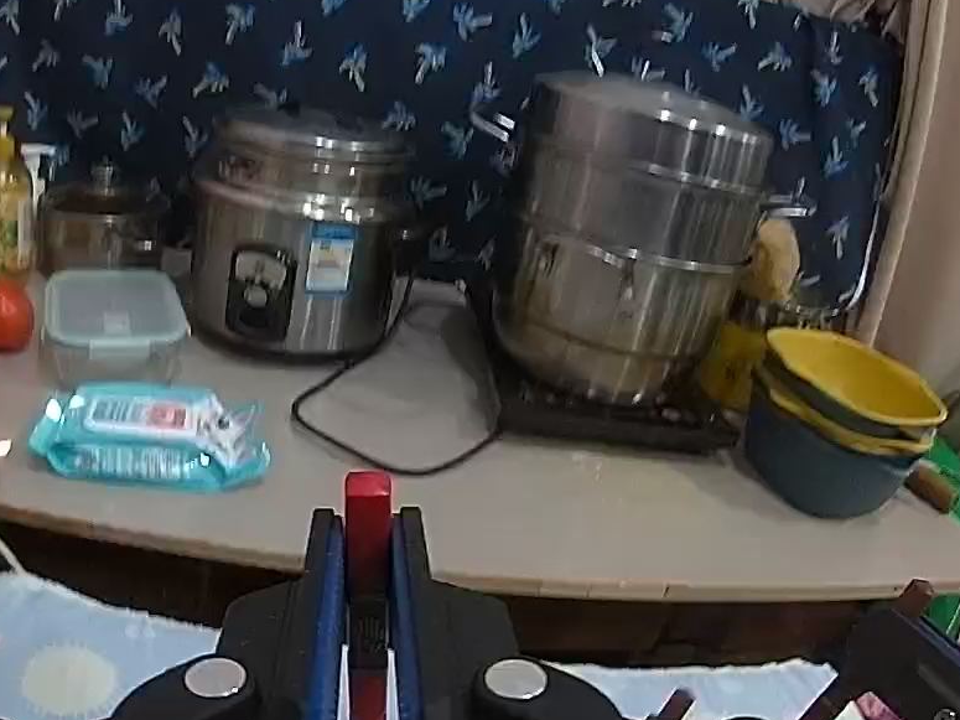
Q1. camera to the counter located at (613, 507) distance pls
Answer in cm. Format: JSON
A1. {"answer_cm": 69.0}

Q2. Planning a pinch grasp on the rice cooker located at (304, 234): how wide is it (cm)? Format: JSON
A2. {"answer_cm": 22.2}

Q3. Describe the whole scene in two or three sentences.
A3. A light-coloured counter holds a silver rice cooker, a tall stacked steel steamer, a clear lidded container, a teal pack of wipes and some nested yellow and dark blue-grey basins. A dark blue patterned curtain hangs behind them. A black gripper with a red piece between its jaws reaches in from the bottom.

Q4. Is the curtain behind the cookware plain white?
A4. No, it is dark blue with a lighter pattern.

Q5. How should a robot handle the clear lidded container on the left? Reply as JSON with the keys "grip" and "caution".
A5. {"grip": "hold the body by opposite sides with gentle, even pressure", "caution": "keep it level and do not lift it by the lid alone"}

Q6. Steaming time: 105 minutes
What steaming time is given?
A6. 105 minutes

